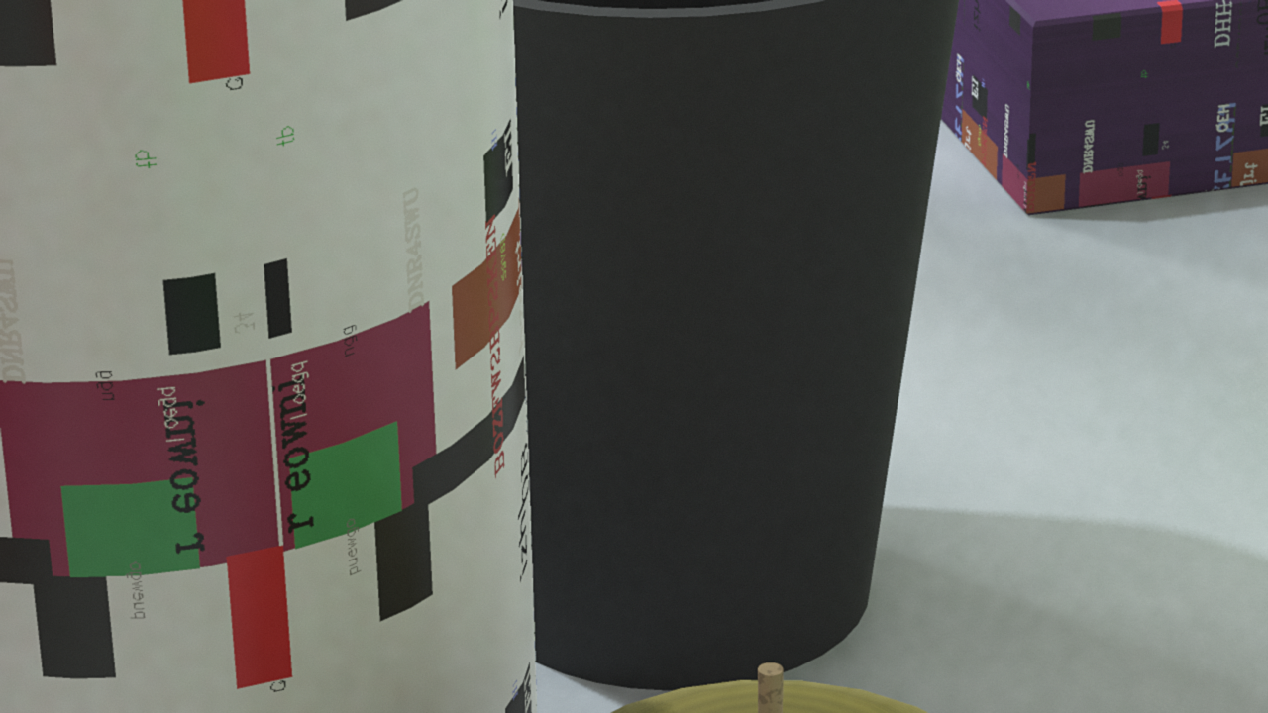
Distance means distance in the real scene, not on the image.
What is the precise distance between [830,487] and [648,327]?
0.042 metres

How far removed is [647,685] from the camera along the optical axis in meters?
0.508

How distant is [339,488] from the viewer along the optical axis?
37.3 centimetres

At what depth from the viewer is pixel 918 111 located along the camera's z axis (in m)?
0.478

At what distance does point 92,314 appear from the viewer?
13.97 inches

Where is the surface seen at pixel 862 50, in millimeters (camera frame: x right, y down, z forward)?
(30, -40, 461)

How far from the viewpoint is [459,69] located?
36.9 cm

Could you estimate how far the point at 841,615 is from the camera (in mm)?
516

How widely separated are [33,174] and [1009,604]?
0.724 feet

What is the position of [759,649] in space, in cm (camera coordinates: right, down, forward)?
(1.8, 4.2, 50.7)

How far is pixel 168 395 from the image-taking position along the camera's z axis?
36.0 centimetres

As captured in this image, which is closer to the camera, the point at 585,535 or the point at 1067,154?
the point at 585,535

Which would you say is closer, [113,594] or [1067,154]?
[113,594]

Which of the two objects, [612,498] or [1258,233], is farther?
[1258,233]

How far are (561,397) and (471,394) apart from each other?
0.326 feet

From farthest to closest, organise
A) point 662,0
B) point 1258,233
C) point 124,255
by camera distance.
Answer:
point 1258,233, point 662,0, point 124,255

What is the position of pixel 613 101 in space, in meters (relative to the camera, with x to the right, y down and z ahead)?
(-0.003, -0.033, 0.456)

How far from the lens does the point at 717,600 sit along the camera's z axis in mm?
500

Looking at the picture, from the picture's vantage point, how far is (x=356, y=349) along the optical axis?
0.368m

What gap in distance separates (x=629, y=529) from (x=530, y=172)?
0.057m

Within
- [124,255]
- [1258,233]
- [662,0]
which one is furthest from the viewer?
[1258,233]

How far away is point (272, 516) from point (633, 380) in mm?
116

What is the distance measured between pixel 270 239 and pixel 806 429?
148mm
